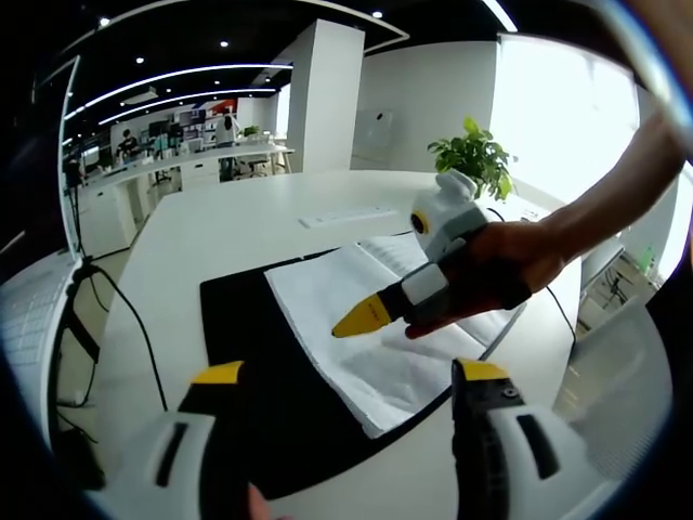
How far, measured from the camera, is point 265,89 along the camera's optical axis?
17.007ft

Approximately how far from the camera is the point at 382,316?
185 millimetres

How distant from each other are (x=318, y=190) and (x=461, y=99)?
2505 mm

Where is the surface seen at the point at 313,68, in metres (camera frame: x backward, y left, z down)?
(-1.980, 0.429, -2.272)

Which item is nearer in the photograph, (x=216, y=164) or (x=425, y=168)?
(x=216, y=164)

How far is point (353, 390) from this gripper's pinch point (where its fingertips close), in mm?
112

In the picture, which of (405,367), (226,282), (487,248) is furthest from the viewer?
(226,282)

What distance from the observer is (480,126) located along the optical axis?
6.383 ft

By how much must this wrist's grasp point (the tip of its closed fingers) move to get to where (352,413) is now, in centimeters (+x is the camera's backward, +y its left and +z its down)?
(-6.4, 0.1, 8.5)

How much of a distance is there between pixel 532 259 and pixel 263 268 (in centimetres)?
37.3

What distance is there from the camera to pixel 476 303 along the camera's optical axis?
0.602ft

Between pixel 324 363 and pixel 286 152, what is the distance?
2.440 m

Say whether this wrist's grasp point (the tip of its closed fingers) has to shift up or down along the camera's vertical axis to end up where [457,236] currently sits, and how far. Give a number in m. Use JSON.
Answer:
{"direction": "up", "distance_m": 0.080}

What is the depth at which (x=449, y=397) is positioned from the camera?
196mm

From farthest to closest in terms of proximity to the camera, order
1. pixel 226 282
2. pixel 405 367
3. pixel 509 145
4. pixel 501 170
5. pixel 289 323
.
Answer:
pixel 509 145
pixel 501 170
pixel 226 282
pixel 289 323
pixel 405 367

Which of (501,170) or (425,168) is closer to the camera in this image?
(501,170)

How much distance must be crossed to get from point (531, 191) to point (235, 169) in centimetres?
473.2

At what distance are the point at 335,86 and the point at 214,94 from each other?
5384mm

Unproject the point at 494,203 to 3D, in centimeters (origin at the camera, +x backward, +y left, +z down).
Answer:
(-102.9, -78.3, -30.8)

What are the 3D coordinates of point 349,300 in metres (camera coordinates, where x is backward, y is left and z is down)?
(-0.313, 0.001, 0.056)

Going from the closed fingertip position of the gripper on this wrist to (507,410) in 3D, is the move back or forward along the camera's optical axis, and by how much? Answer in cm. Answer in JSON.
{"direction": "back", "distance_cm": 6.2}

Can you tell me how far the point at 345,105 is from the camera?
97.76 inches

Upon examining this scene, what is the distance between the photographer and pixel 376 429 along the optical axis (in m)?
0.166

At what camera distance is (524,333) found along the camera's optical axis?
0.891 ft

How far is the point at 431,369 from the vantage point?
0.223m

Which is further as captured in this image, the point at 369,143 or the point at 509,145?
the point at 369,143

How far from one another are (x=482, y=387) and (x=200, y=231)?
1.906 ft
